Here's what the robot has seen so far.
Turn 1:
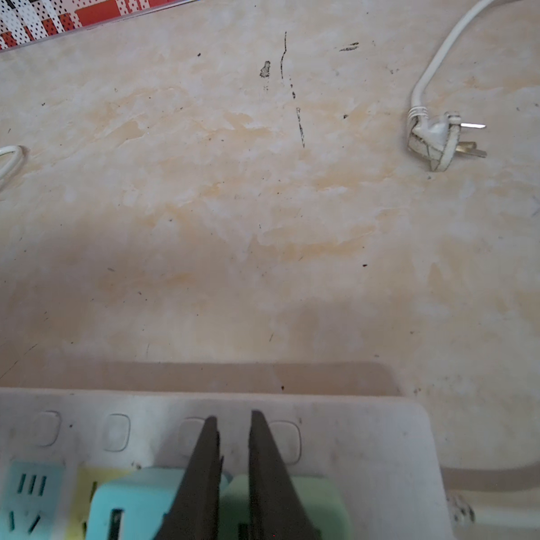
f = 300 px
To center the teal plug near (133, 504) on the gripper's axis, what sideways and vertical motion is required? Left: 3.2cm; down: 2.2cm.
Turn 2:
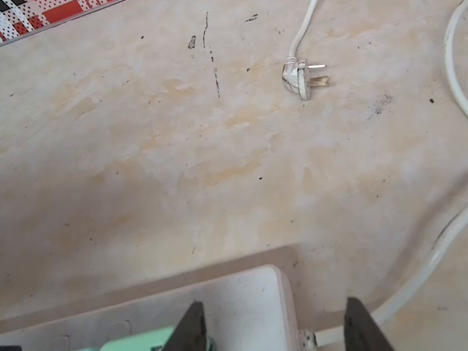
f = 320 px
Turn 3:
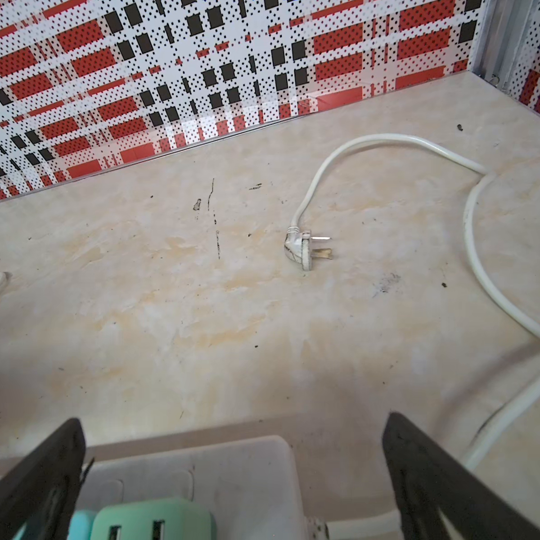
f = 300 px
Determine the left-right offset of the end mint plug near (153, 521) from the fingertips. Left: 3.1cm.
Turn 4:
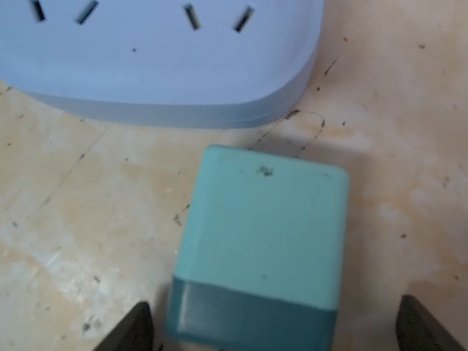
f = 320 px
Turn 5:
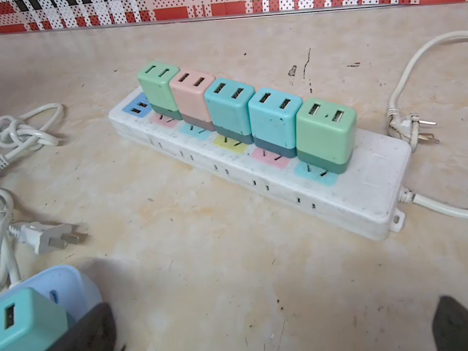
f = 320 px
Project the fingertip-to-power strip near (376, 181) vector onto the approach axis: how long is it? 14.3cm.
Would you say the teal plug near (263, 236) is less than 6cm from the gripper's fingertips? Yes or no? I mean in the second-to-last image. Yes.
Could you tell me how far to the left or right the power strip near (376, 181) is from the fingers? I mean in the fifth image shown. Right: 8.1cm.
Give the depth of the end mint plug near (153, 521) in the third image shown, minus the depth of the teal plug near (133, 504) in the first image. 2.2cm.
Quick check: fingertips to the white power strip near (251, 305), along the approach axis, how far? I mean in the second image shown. 6.1cm.
